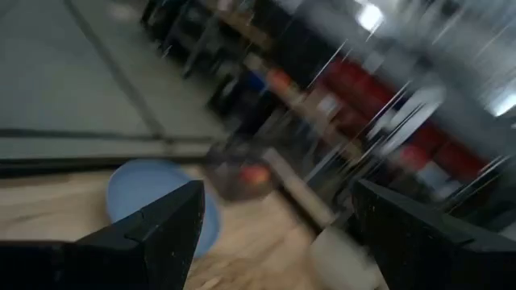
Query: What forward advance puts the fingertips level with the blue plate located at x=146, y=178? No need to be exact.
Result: The blue plate located at x=146, y=178: 32cm.
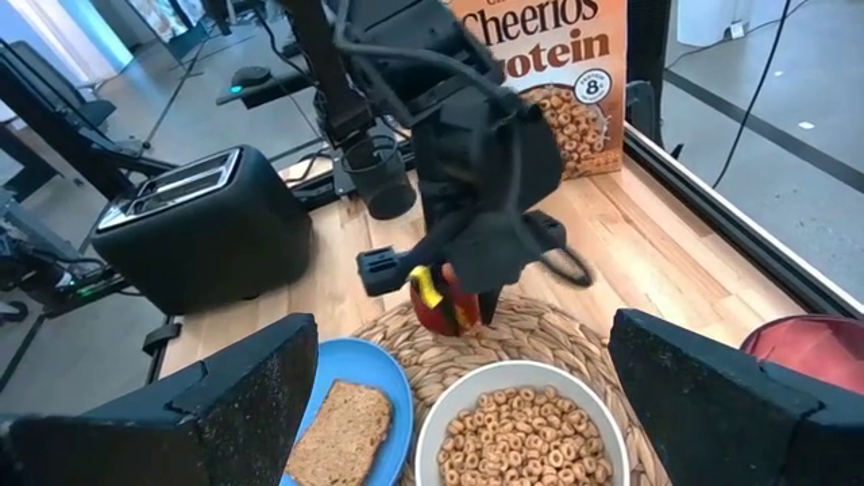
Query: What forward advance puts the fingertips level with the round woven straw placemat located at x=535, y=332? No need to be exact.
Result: The round woven straw placemat located at x=535, y=332: 30cm.
